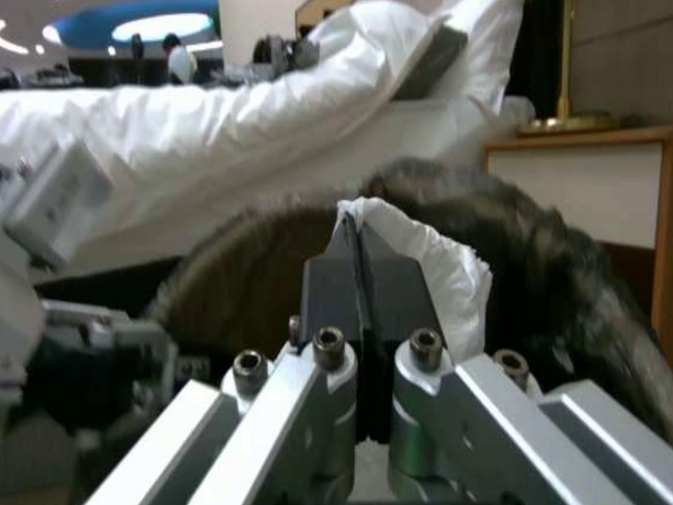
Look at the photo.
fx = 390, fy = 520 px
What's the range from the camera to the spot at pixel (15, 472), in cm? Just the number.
65.4

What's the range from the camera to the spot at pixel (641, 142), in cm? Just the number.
67.8

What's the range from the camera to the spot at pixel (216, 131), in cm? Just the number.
65.5

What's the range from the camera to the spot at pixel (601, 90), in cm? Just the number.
98.6

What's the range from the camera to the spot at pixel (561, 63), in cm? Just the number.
90.7

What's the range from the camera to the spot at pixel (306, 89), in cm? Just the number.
73.6

